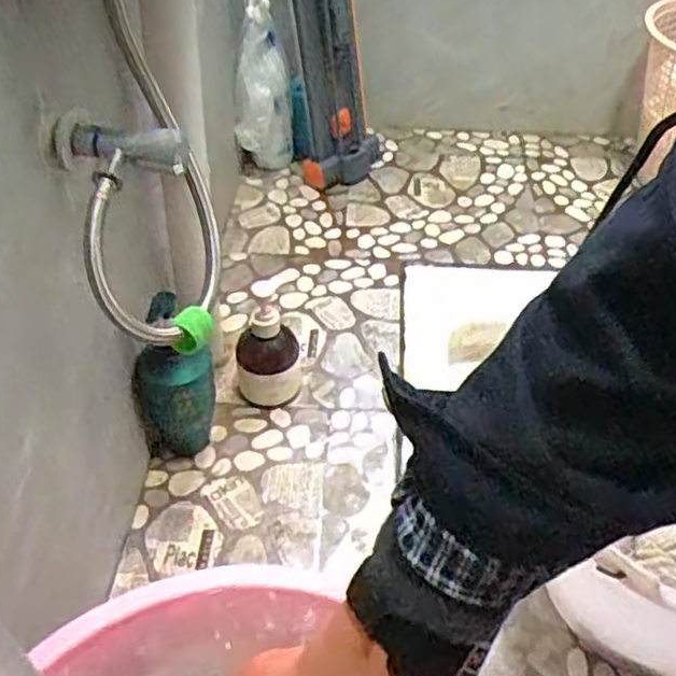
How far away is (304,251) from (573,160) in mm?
524

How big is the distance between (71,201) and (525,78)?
1004mm

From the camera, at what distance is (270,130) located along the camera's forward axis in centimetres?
115.7

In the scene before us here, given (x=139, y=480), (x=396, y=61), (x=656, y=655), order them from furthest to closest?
(x=396, y=61)
(x=139, y=480)
(x=656, y=655)

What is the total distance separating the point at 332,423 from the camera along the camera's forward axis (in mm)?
843

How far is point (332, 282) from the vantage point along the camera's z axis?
39.89 inches

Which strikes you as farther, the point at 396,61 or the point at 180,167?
the point at 396,61

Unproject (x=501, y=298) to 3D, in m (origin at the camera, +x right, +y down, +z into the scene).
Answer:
(0.226, -0.054, 1.010)

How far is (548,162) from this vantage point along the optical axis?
125.6 cm

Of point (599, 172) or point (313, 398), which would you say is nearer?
point (313, 398)

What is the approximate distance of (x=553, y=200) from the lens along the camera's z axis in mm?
1167

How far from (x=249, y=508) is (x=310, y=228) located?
47.8 cm

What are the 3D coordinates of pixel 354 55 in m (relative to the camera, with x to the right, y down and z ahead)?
(0.027, -0.455, 1.166)

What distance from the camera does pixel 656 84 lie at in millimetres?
1117

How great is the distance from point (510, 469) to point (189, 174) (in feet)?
1.113

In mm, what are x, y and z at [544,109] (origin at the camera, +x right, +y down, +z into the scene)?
(370, -410, 1296)

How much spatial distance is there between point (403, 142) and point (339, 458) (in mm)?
670

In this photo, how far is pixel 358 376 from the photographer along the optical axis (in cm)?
89.5

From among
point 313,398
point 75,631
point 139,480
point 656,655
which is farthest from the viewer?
point 313,398

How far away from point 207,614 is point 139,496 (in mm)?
314

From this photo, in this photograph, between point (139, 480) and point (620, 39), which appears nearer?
point (139, 480)

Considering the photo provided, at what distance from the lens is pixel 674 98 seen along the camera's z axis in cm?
110.3

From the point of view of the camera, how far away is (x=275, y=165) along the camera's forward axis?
1.203 meters
